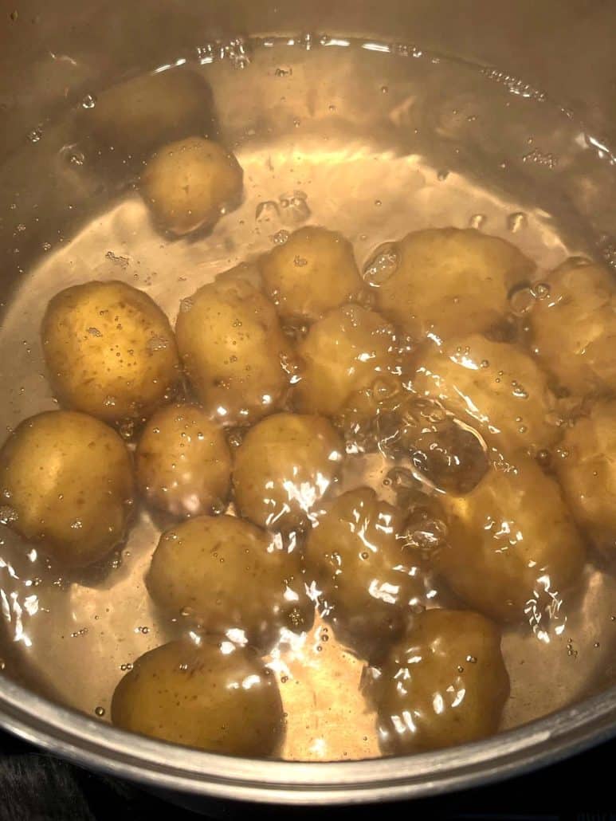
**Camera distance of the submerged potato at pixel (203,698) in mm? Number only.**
384

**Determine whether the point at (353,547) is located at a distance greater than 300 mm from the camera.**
yes

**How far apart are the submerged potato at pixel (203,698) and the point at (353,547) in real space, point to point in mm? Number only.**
76

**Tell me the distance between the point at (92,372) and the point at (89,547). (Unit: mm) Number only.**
66

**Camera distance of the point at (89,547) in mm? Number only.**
437

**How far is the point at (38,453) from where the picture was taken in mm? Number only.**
432

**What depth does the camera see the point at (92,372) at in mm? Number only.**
448

